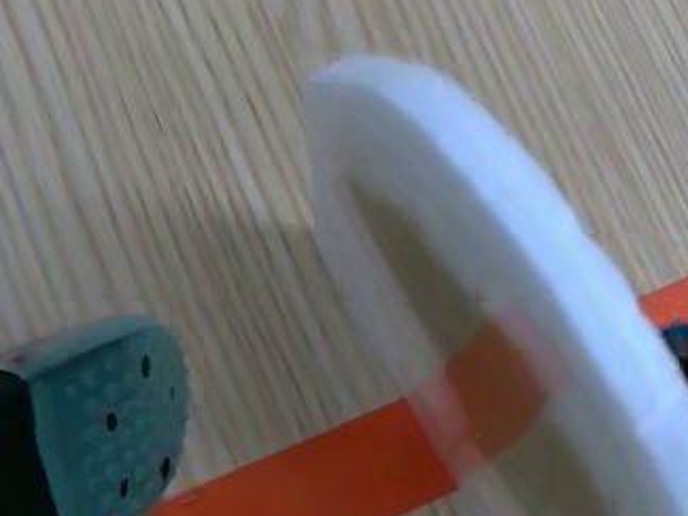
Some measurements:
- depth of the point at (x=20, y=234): 18.4 centimeters
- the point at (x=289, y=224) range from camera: 18.0 centimeters
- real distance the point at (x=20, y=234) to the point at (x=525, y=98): 11.0 centimeters
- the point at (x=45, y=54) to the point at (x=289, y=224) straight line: 6.5 centimeters
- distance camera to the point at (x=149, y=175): 18.5 centimeters
